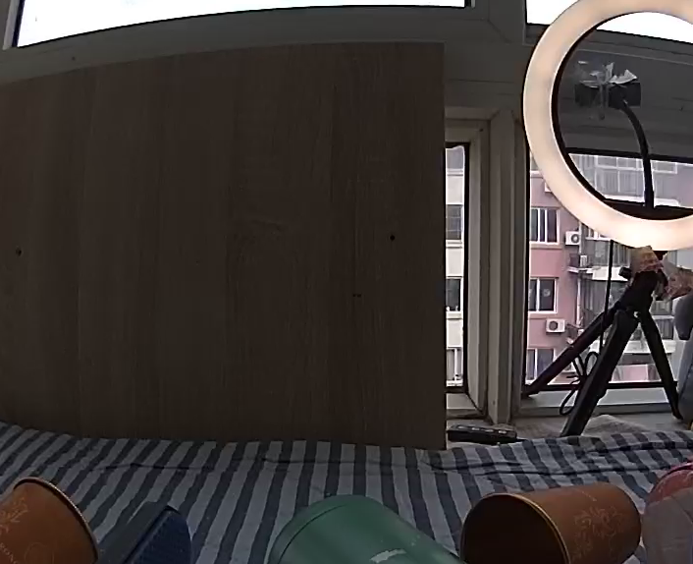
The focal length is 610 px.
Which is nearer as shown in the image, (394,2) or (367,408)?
(367,408)

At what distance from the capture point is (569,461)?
47.9 centimetres

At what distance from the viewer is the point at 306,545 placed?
24.6 centimetres

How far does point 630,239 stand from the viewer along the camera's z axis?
0.531m

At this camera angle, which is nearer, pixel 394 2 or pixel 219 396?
pixel 219 396

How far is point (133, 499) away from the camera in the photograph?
1.407ft

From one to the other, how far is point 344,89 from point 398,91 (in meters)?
0.054

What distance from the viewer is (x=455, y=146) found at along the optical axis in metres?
0.660

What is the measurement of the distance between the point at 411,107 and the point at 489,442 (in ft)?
1.119

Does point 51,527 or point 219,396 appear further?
point 219,396

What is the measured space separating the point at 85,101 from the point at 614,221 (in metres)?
0.574

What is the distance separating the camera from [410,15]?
0.618m

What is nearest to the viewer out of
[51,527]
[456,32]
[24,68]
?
[51,527]

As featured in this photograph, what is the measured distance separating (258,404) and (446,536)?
0.262m

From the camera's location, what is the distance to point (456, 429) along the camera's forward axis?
1.951 feet

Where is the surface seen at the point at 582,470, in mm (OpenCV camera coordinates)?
(194, 156, 459)

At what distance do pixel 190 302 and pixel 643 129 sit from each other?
0.499 m

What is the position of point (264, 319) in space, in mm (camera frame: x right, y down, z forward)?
(-79, 36, 581)

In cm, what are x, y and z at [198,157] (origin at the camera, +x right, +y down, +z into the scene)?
(-15.2, -12.7, 59.7)

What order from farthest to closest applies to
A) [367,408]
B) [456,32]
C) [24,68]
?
[24,68] > [456,32] > [367,408]

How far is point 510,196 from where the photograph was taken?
618 millimetres

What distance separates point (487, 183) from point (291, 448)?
34.2 centimetres

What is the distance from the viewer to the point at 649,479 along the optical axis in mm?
426
